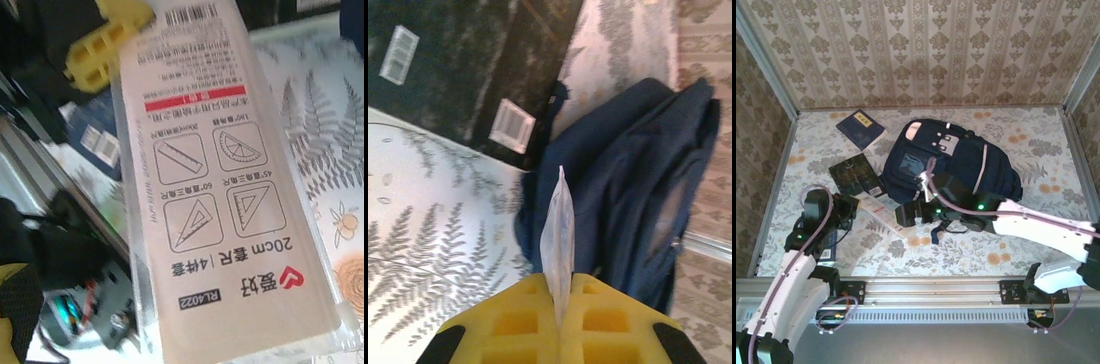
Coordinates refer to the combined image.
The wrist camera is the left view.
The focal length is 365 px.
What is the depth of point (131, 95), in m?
0.19
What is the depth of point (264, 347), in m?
0.14
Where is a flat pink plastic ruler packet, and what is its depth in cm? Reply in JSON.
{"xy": [220, 178], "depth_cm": 17.0}
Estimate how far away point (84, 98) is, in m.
0.22
